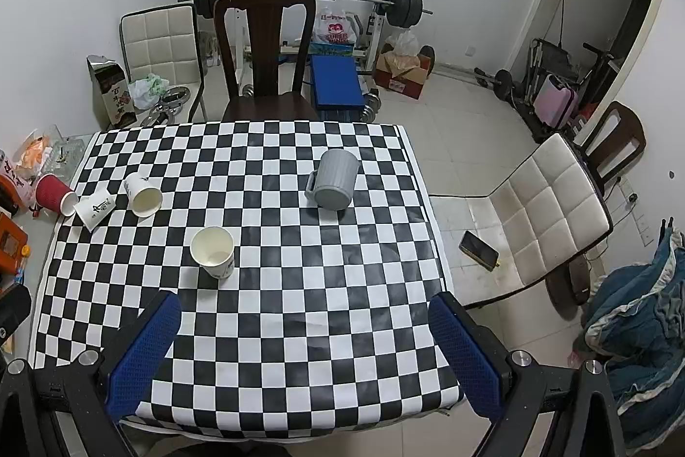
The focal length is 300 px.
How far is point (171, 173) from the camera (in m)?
0.603
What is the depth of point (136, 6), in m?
1.086
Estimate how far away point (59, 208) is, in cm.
49.2
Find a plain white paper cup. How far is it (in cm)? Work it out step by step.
Location: (212, 243)
Edge pixels: (190, 252), (234, 252)
Apparent size = 234 − 190 = 44 px
Physical size ≈ 6.8 cm
Distance from the camera = focal length × physical size / apparent size = 300 × 6.8 / 44 = 46.4 cm
